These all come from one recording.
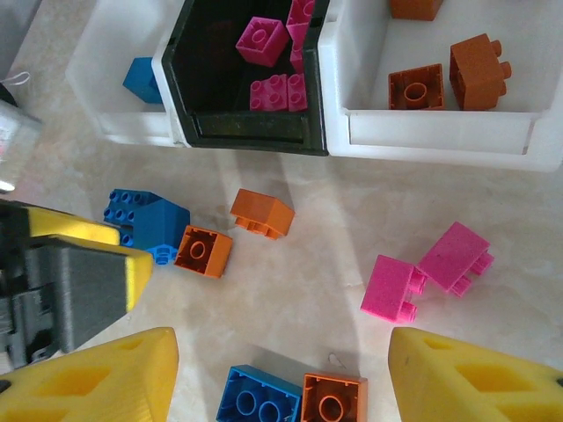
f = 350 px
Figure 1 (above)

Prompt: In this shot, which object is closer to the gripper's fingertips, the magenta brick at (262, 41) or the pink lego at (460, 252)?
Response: the pink lego

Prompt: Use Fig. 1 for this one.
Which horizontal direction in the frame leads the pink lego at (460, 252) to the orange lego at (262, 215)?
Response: left

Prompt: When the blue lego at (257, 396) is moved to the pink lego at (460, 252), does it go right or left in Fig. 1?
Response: right

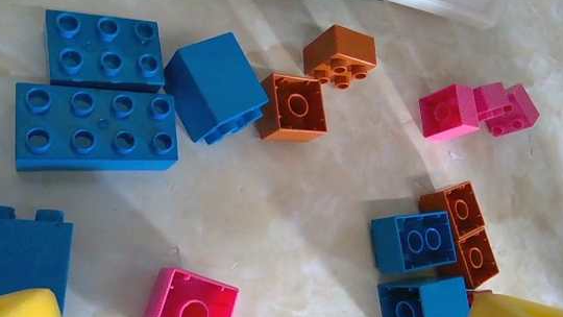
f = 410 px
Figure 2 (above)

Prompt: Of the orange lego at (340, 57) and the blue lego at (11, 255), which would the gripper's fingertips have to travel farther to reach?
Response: the orange lego

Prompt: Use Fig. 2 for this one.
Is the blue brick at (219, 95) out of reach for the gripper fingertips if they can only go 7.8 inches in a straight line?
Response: no

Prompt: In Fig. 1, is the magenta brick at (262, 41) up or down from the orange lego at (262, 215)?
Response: up

